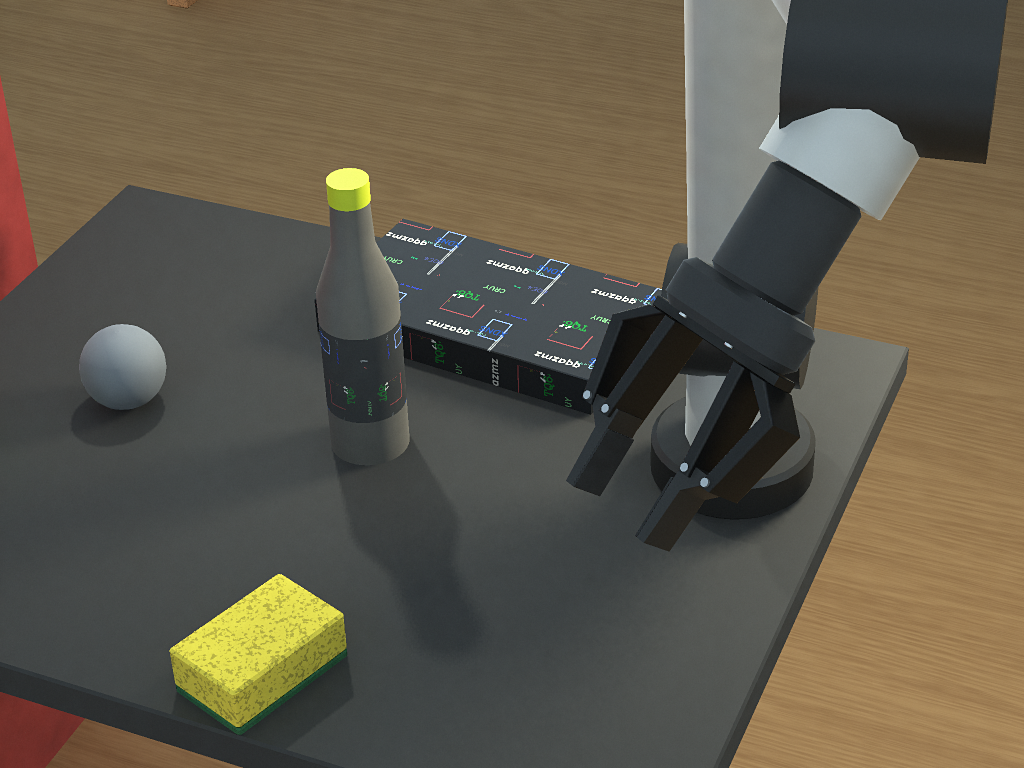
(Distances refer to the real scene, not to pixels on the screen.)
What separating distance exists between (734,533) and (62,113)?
2.244 m

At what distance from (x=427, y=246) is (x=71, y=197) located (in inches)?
63.94

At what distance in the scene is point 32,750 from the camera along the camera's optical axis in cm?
218.1

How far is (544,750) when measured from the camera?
128.3 cm

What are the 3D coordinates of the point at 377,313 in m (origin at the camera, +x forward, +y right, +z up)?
(1.445, -0.096, 0.050)

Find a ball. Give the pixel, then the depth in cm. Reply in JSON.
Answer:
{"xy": [122, 367], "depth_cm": 154.2}

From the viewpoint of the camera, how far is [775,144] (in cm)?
97.9

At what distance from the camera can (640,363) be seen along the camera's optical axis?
3.351 feet

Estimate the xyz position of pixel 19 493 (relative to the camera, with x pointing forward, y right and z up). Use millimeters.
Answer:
(1506, -366, -81)

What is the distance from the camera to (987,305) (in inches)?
113.41

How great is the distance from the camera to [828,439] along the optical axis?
1.531m

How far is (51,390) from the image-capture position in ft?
5.281

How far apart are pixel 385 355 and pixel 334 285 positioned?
0.222ft

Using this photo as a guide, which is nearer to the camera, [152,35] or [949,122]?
[949,122]

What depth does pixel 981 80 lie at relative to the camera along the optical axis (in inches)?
36.90

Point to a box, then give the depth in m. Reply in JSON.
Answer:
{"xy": [503, 311], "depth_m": 1.622}

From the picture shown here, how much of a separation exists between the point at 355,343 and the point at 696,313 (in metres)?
0.500

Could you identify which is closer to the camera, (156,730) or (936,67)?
(936,67)

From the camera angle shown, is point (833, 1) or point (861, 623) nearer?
point (833, 1)
